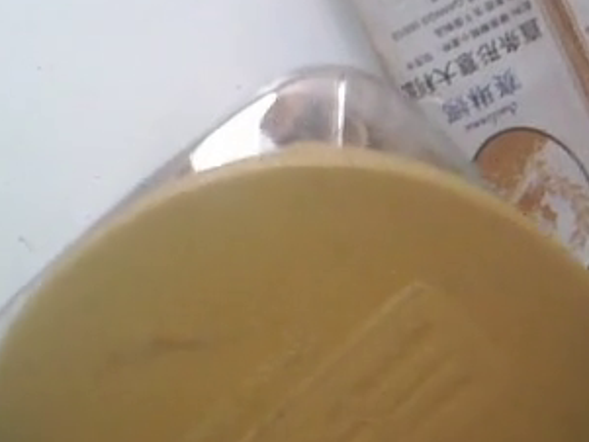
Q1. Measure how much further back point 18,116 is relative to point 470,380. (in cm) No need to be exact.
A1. That's about 17 centimetres.

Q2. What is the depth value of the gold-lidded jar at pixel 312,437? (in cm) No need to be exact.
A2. The depth is 11 centimetres.

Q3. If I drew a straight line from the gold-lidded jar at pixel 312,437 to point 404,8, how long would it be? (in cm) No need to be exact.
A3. It comes to 17 centimetres.

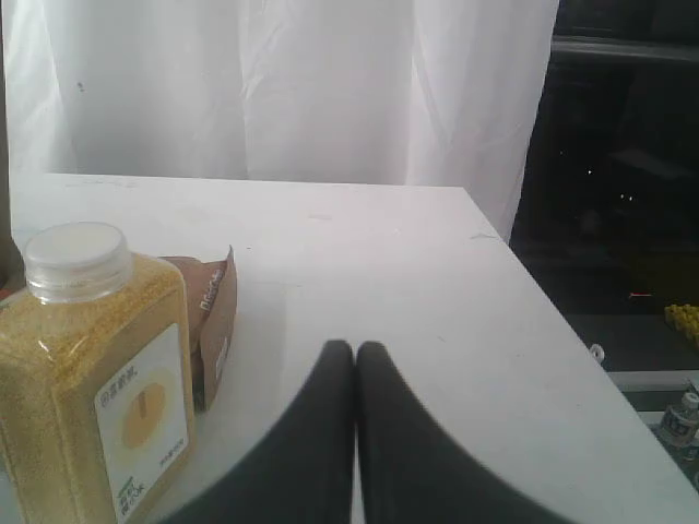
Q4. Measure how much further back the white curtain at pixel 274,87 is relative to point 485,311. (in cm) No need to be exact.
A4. That's about 29 centimetres.

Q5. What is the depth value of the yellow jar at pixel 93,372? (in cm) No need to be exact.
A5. The depth is 22 centimetres.

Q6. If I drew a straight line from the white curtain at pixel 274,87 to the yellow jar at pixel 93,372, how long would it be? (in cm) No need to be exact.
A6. It comes to 61 centimetres.

